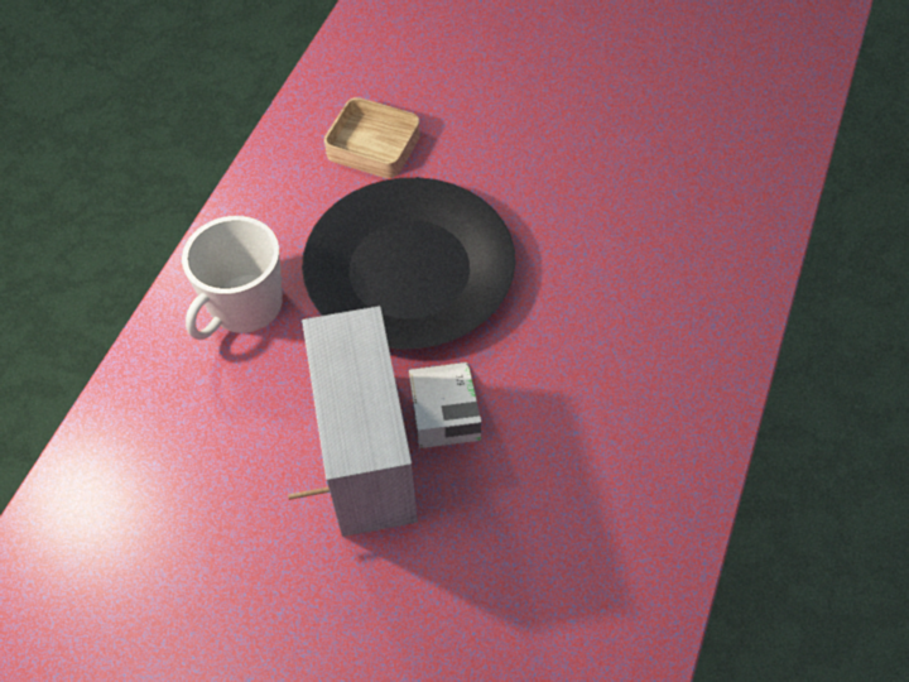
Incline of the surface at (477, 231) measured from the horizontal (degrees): 22
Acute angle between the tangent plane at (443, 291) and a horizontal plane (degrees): 0
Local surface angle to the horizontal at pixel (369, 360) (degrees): 0
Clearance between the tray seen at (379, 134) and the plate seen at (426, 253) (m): 0.020
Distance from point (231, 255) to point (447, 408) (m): 0.297
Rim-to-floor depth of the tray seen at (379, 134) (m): 0.024
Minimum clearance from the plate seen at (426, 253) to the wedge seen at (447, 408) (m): 0.024
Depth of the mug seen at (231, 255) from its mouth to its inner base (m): 0.085
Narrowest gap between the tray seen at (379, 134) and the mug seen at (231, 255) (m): 0.173
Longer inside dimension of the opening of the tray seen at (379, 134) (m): 0.089
